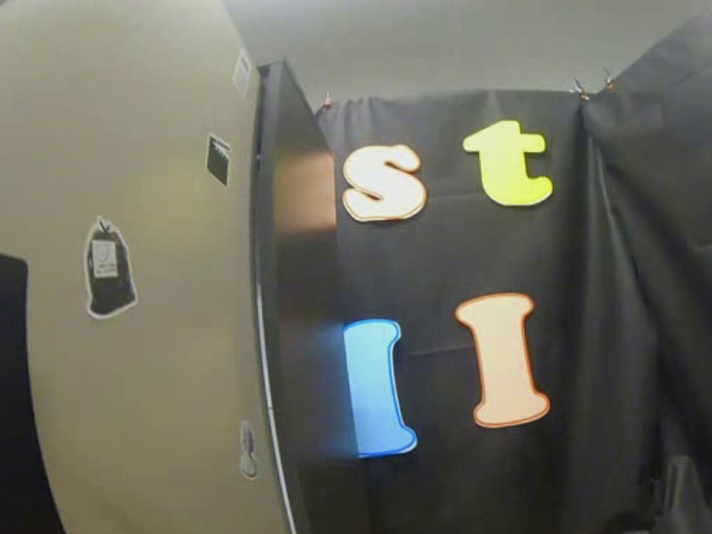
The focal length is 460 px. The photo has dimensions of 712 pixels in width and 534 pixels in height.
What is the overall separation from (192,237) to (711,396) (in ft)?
2.692

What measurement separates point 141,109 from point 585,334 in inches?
36.82

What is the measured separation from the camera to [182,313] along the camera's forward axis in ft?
0.863

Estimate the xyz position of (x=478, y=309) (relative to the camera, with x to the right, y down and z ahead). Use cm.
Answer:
(26.1, 9.9, 92.8)

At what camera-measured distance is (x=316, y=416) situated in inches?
17.93

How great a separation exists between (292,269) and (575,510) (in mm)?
836

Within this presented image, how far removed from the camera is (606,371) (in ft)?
2.710

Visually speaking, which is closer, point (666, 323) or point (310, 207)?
point (310, 207)

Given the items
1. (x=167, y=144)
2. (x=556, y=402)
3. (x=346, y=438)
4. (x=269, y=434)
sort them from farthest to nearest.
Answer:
(x=556, y=402) → (x=346, y=438) → (x=269, y=434) → (x=167, y=144)

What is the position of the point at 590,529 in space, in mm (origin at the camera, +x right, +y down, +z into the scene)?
(494, 623, 708)

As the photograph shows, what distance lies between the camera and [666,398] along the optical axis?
0.730 meters

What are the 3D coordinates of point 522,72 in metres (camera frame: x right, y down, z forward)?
(0.451, -0.701, 1.192)

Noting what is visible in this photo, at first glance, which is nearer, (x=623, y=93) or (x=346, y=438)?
(x=346, y=438)

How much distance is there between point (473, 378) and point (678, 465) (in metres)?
0.502

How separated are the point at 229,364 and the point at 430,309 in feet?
2.218

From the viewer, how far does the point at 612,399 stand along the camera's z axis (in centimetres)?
79.3

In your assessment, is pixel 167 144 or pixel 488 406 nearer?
pixel 167 144

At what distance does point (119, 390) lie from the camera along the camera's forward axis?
0.183m

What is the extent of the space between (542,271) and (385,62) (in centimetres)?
86.5

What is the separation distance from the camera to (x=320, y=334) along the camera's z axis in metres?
0.542

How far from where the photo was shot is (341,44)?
1.321 m

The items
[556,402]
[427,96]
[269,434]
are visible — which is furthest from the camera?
[427,96]

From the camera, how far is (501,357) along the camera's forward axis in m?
0.885
